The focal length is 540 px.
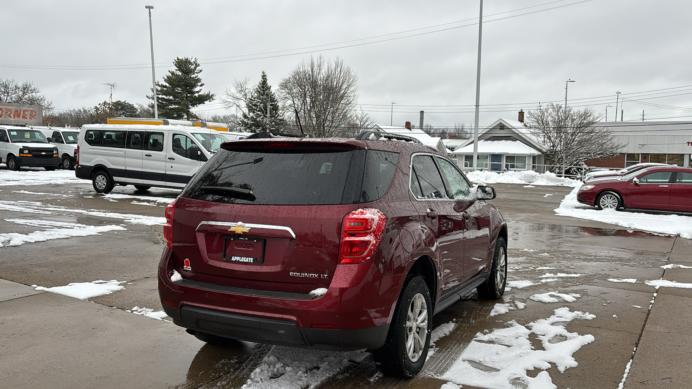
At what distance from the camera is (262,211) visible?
3418 millimetres

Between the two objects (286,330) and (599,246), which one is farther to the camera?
(599,246)

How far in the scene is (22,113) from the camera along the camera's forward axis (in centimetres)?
4447

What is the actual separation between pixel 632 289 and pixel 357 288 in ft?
16.0

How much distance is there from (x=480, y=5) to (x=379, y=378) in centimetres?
2819

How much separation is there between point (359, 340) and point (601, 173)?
23.8 m

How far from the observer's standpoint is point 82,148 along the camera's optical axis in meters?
17.0

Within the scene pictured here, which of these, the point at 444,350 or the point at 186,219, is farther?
the point at 444,350

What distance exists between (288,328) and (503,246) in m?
3.68

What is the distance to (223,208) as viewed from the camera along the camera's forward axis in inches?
140

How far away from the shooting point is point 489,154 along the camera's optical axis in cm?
5034

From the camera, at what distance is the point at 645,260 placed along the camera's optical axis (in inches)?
344

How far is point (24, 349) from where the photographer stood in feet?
13.5

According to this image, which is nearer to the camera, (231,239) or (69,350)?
(231,239)

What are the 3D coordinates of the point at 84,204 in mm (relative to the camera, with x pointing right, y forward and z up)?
(-6796, 13938, -264)

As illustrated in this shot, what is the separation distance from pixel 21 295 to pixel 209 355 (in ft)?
8.54

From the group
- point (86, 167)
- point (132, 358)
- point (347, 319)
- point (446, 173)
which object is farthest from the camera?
point (86, 167)

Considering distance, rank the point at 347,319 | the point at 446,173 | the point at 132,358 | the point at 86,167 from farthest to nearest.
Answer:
the point at 86,167 → the point at 446,173 → the point at 132,358 → the point at 347,319

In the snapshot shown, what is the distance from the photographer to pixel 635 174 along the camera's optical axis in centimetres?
1628

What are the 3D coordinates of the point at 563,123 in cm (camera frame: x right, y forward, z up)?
(1741, 4288, 565)

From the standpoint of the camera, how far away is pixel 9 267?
263 inches

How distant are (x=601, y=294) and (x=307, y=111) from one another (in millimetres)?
44697

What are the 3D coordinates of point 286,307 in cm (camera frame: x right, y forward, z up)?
(-36, 327, -69)
